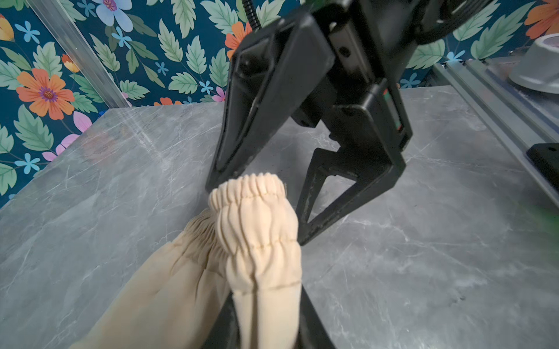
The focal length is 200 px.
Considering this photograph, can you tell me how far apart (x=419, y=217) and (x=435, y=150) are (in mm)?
105

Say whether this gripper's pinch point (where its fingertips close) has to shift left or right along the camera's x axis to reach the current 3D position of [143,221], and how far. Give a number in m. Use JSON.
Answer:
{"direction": "left", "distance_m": 0.157}

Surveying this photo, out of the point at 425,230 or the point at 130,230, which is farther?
the point at 130,230

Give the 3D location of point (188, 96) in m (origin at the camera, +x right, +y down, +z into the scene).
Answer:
(-0.205, -0.192, 0.497)

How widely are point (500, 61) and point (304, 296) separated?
1.720 feet

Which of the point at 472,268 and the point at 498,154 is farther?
the point at 498,154

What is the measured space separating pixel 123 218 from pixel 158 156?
0.110m

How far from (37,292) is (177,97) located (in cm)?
42.5

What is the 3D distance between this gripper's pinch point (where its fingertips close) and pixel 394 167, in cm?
9.5

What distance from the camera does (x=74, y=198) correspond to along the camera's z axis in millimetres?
293

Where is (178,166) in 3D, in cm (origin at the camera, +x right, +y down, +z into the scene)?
(-13.9, -1.5, 30.2)

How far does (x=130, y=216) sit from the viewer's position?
0.833 feet

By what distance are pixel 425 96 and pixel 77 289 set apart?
0.529m

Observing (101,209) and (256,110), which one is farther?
(101,209)

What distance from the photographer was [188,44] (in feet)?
1.350

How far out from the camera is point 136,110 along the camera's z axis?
45.0cm

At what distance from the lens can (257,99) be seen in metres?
0.087

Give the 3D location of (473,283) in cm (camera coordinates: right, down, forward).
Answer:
(16.7, 8.1, 15.9)

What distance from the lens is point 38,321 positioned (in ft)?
0.627

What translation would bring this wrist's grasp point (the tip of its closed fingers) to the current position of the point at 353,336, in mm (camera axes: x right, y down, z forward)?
(66, 64, 55)

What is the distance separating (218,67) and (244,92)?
1.273ft

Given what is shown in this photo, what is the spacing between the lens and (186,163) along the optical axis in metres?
0.303

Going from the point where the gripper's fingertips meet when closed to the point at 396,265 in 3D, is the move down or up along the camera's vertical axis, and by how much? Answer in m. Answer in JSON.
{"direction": "down", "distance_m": 0.024}

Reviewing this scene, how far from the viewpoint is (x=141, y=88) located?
0.497m

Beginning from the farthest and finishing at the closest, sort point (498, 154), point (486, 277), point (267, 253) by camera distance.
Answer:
point (498, 154)
point (486, 277)
point (267, 253)

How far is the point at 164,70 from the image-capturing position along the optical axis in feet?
1.499

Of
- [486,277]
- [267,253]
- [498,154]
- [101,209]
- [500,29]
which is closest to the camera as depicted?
[267,253]
